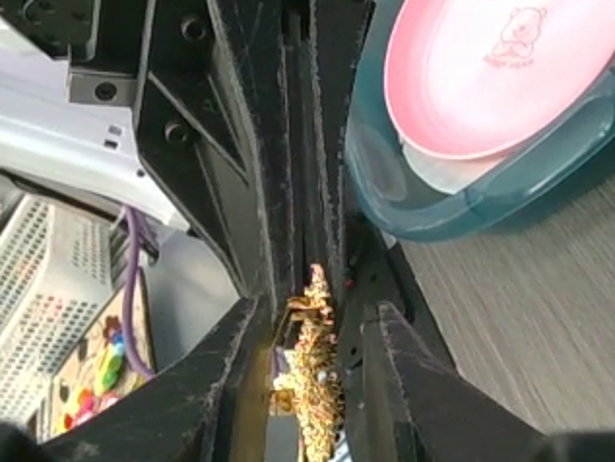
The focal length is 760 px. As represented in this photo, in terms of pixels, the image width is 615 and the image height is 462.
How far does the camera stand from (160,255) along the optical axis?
0.891 m

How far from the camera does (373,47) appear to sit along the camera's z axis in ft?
2.017

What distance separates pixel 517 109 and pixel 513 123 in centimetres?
1.1

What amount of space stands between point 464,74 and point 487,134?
0.203 feet

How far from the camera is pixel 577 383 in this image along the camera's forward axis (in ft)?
1.355

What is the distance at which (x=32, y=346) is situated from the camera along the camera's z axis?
92.7 cm

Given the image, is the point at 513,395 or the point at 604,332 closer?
the point at 604,332

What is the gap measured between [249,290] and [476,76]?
1.236 feet

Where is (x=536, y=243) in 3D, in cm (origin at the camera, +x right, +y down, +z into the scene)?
(14.3, 0.8, 47.1)

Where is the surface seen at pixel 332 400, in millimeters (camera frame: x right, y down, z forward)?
(5, 34, 151)

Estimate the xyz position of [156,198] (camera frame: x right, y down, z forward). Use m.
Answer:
(-0.100, -0.021, 0.507)

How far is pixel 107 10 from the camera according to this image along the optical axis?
0.203 m

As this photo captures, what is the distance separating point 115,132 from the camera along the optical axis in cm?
49.8

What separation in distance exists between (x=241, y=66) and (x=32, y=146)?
0.353 metres

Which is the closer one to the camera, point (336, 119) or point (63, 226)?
point (336, 119)

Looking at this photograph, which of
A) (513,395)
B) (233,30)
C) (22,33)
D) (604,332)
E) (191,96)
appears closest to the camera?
(233,30)

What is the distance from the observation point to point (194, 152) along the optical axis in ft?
0.673

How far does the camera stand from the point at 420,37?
21.49 inches

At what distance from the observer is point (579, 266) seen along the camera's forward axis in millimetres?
440

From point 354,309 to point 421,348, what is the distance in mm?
459

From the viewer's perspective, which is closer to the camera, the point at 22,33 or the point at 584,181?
the point at 22,33

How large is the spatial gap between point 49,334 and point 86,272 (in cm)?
9.2

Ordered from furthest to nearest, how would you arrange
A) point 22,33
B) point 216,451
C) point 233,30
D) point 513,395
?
point 513,395 → point 22,33 → point 233,30 → point 216,451
